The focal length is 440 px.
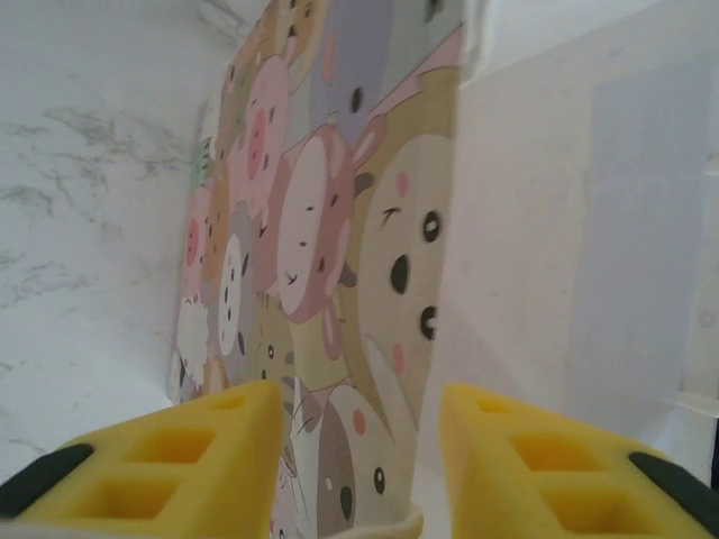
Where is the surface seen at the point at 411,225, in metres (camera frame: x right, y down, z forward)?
(0.010, -0.008, 0.081)

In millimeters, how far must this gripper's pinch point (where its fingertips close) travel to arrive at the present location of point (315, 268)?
37

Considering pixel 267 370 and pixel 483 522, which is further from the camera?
pixel 267 370

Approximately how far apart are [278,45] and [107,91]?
177 millimetres

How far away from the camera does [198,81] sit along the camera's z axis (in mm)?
304

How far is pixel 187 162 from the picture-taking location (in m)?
0.30

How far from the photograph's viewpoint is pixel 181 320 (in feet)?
0.94

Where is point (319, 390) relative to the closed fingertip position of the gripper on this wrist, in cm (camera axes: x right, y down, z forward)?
(-1.0, -0.1, 1.0)

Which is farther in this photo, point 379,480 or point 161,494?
point 379,480

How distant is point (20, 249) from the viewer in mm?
259

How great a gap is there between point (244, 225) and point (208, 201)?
0.08 meters

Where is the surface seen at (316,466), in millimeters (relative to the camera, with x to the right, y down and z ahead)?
(-10, 47, 105)

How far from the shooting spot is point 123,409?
290 mm

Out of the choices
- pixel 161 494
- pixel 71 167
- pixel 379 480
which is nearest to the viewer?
pixel 161 494

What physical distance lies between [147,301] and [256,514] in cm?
25.2

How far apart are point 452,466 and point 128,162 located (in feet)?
0.93

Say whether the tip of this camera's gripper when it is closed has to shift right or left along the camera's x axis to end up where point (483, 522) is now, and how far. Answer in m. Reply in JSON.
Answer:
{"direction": "right", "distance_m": 0.018}

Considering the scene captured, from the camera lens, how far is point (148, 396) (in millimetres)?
298

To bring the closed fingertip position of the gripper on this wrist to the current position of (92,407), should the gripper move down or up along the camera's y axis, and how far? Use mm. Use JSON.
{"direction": "down", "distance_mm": 60}

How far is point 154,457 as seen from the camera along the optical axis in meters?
0.07

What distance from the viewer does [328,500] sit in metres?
0.10

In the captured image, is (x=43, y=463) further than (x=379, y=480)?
No

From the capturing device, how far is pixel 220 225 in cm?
21.3

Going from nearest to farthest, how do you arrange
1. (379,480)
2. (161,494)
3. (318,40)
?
(161,494) < (379,480) < (318,40)

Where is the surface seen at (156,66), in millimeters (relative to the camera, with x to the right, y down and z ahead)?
(-134, -135, 291)

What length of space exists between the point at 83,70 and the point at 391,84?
267 millimetres

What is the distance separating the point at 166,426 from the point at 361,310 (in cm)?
4.2
